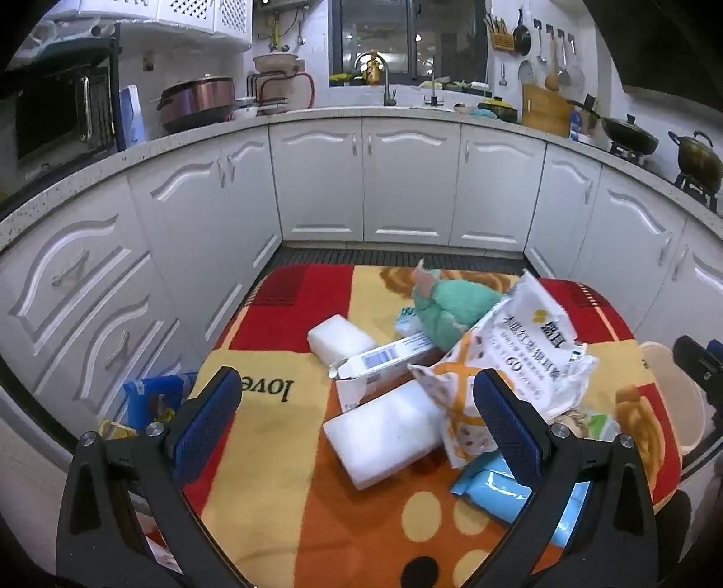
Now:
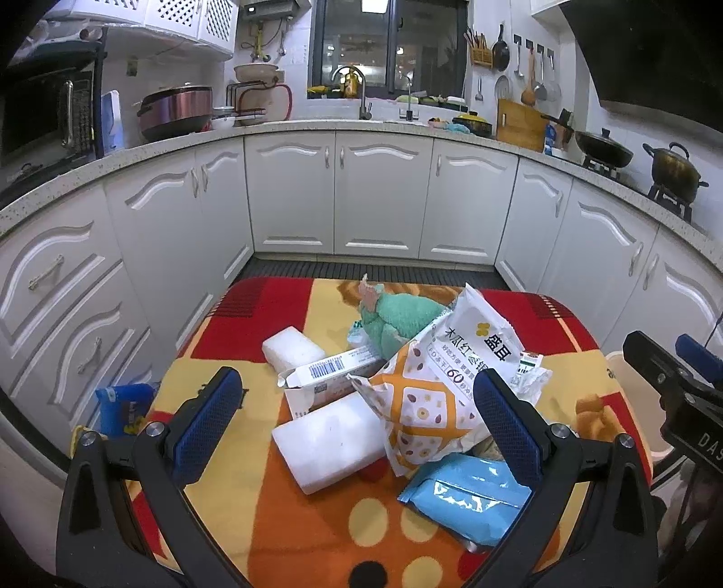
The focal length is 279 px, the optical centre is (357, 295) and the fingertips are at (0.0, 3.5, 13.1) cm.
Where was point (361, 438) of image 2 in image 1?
[418, 430]
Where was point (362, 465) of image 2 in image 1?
[418, 457]
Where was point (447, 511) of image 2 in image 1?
[501, 503]
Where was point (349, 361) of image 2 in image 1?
[402, 350]
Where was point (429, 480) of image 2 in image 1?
[484, 471]
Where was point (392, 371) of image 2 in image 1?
[455, 359]
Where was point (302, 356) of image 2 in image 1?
[352, 345]
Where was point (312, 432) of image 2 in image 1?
[366, 425]
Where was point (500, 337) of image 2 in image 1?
[556, 324]
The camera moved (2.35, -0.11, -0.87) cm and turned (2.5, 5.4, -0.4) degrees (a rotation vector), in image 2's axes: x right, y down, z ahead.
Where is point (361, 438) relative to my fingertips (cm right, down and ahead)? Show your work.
Match in image 1: (418, 430)
Lens distortion: too large to triangulate
Depth ≈ 19.3 cm
Right of the camera ≈ 0.4 cm
Down from the camera ≈ 10.9 cm
Offset = (right, down, depth) - fingertips = (0.4, 10.9, 19.3) - (0.0, 3.5, 13.1) = (0.4, 7.4, 6.2) cm
If I closed now, would that point be between the fingertips? no
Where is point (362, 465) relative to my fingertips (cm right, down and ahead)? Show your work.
Match in image 1: (418, 457)
Lens distortion: too large to triangulate
Depth ≈ 18.7 cm
Right of the camera ≈ 0.4 cm
Down from the camera ≈ 13.1 cm
Offset = (right, down, depth) - fingertips = (0.4, 13.1, 18.7) - (0.0, 3.5, 13.1) = (0.4, 9.6, 5.6) cm
If I closed now, would that point be between the fingertips? no
